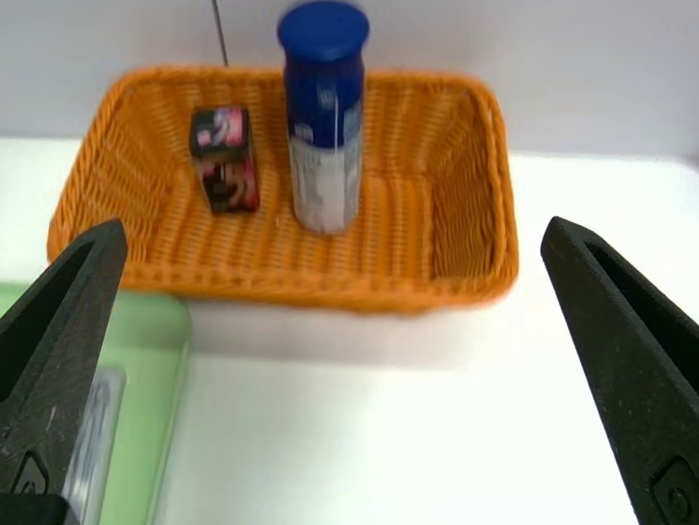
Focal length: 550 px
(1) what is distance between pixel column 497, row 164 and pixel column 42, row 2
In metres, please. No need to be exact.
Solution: They're about 0.35 metres apart.
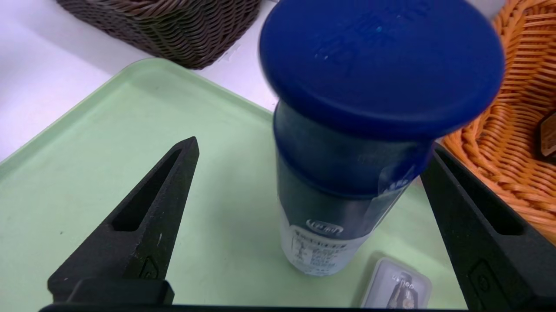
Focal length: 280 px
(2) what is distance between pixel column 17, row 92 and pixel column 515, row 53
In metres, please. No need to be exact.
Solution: They're about 0.49 metres apart.
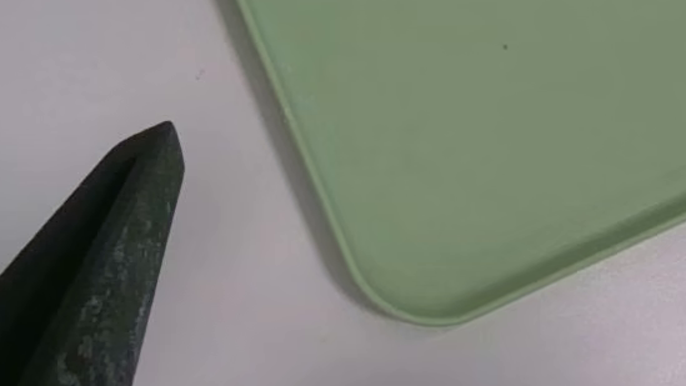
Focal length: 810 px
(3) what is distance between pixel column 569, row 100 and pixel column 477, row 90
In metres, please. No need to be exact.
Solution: They're about 0.04 metres apart.
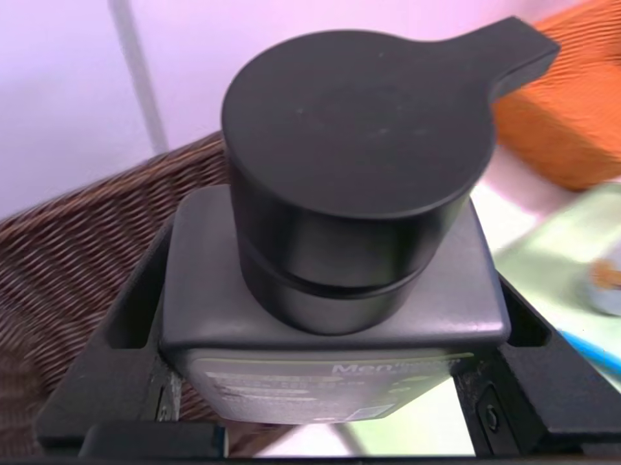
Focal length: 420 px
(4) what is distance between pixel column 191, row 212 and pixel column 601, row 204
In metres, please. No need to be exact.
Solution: They're about 0.47 metres apart.
